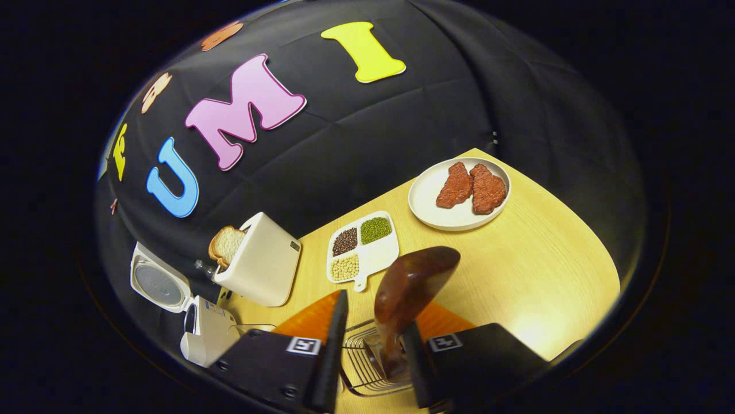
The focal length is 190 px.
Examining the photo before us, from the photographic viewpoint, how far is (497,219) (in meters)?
0.24

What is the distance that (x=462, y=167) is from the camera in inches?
13.27

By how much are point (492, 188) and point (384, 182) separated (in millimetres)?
361

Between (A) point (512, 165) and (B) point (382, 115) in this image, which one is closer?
(B) point (382, 115)

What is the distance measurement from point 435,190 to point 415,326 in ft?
1.06

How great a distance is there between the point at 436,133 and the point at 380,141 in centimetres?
19.2

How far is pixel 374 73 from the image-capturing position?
0.37 metres

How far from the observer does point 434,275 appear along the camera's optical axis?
62 millimetres

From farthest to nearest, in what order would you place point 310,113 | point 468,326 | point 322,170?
point 322,170 > point 310,113 > point 468,326

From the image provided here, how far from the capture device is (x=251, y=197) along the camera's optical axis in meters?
0.51

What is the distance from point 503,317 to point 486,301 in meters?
0.04

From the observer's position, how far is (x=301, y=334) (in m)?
0.07

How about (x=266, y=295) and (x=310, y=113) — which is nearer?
(x=266, y=295)

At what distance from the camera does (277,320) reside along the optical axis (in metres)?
0.30

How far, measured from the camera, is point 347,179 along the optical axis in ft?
1.79

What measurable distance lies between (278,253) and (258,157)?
31.7cm

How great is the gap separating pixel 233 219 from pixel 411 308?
0.68 metres

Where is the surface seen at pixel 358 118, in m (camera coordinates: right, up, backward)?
(-0.031, 0.291, -0.445)

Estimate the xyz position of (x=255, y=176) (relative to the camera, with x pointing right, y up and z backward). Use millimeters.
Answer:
(-345, 123, -471)

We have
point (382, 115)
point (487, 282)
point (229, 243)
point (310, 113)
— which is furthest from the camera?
point (382, 115)

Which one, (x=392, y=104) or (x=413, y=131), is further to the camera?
(x=413, y=131)

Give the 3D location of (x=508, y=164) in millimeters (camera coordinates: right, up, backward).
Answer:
(577, 224, -572)

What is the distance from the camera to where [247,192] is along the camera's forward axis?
1.615 feet
